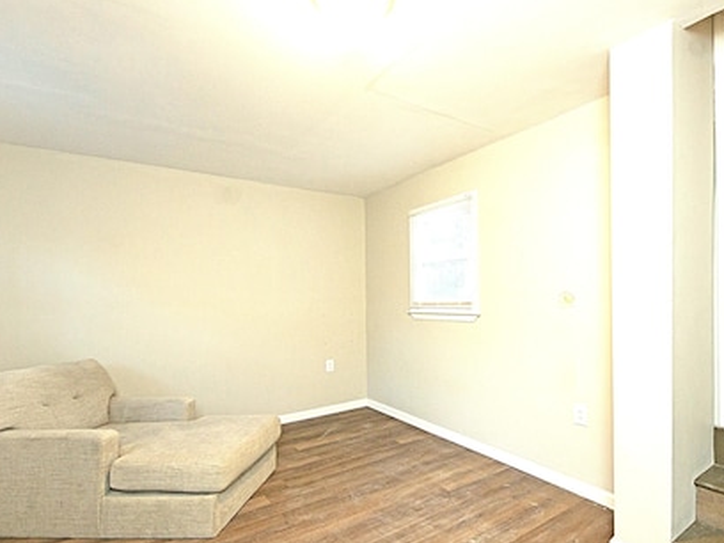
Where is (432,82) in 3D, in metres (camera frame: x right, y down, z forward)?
(0.39, -0.97, 2.02)

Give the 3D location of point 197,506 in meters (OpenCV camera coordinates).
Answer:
(-0.78, 1.19, 2.10)

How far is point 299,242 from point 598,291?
2.82 m

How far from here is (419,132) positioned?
2673mm

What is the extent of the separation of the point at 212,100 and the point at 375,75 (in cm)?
95

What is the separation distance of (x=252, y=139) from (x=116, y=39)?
3.53 feet

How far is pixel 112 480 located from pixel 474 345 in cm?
232

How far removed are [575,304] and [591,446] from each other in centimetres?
84

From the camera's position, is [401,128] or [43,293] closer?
[401,128]

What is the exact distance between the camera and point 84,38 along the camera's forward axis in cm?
187

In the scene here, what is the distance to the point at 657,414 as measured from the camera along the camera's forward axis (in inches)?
56.9

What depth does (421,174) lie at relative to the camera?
140 inches

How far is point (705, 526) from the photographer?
4.76ft

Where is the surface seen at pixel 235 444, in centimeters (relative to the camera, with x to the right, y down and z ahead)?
(-67, 99, 234)

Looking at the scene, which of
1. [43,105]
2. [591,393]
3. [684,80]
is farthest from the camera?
[43,105]

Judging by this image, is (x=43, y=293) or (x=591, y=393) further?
(x=43, y=293)

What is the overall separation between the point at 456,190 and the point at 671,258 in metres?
1.88

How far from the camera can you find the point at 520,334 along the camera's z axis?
8.41 ft

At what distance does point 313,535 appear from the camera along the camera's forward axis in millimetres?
2024

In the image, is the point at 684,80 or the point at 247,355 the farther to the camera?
the point at 247,355

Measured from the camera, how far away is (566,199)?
89.6 inches

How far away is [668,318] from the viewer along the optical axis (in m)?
1.43

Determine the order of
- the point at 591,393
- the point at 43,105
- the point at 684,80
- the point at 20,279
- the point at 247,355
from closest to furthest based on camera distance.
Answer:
the point at 684,80 → the point at 591,393 → the point at 43,105 → the point at 20,279 → the point at 247,355
